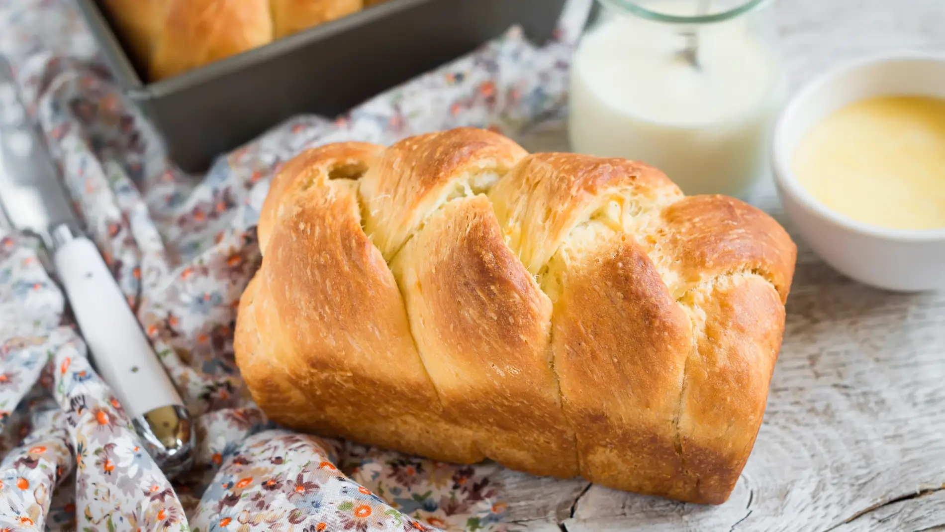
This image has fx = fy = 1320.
The braided bread loaf near (515, 310) has a width of 11 cm.
The white ceramic knife handle has a width of 2 cm.
The distance from the camera to the braided bread loaf near (515, 310) comes out to 45 cm.
The true length of the braided bread loaf near (515, 310), not its pixel size, is 19 cm.
The range from the camera to the white ceramic knife handle is 53 cm.
Measured in 3D, the distance from the white ceramic knife handle near (112, 331) to the braided bread loaf near (515, 310) is 18 cm.
